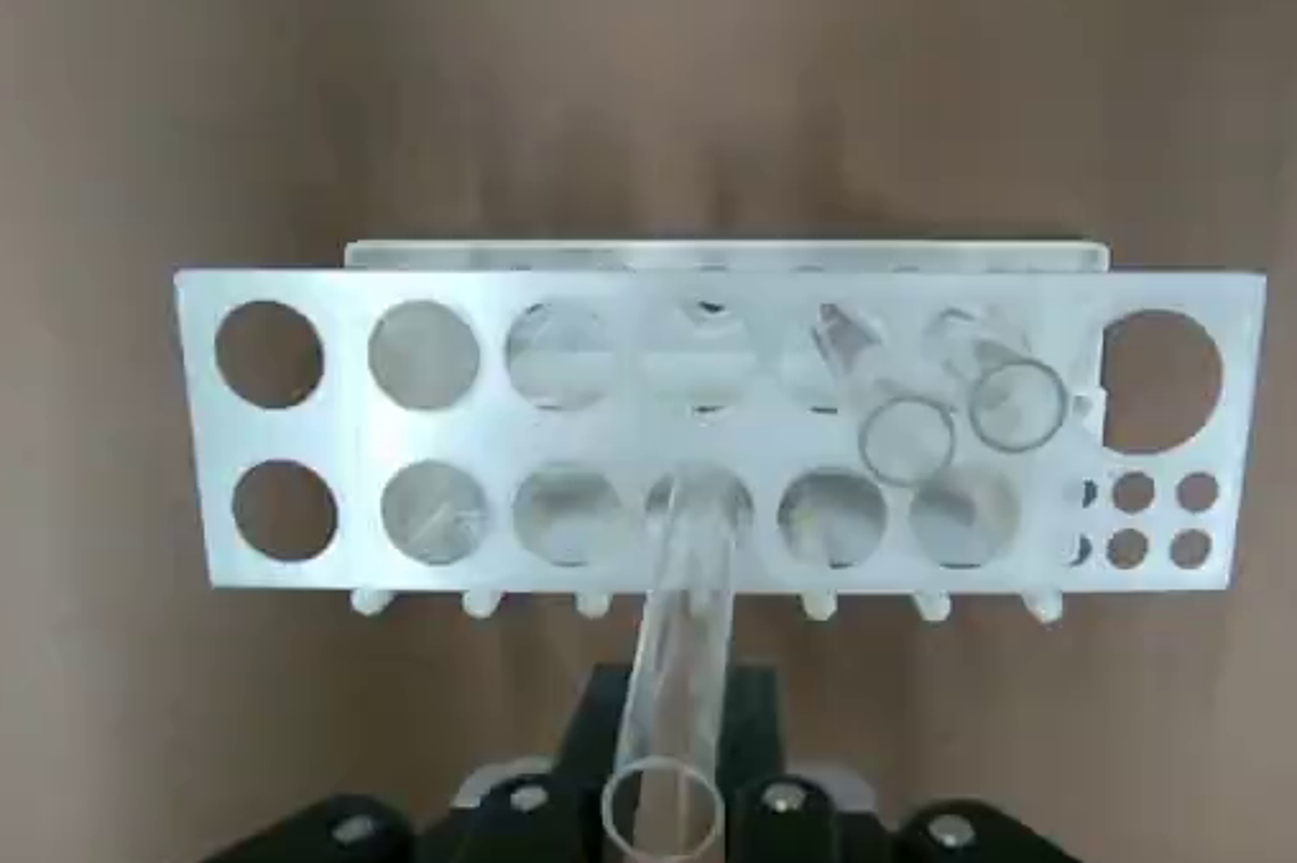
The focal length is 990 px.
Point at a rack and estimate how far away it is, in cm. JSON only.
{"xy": [305, 427], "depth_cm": 20.6}
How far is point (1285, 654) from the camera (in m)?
0.32
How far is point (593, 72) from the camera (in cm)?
28.3
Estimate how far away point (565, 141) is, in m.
0.29
